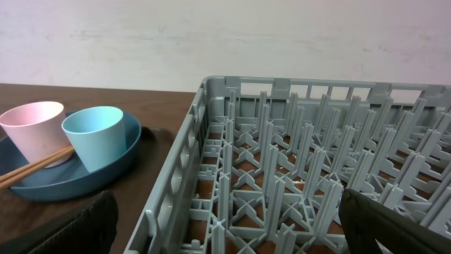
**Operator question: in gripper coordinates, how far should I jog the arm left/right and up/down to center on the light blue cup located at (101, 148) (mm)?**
left: 161 mm, down: 79 mm

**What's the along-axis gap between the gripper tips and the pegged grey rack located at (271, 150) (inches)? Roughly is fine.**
6 in

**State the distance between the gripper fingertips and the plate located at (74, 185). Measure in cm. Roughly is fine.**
26 cm

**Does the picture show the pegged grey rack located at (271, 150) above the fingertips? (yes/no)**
yes

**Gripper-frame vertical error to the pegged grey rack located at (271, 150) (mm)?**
down: 64 mm

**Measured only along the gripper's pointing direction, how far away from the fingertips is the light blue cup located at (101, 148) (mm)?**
185 mm

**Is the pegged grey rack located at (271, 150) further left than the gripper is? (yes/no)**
no

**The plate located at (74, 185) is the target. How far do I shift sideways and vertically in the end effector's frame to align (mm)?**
left: 184 mm, down: 111 mm

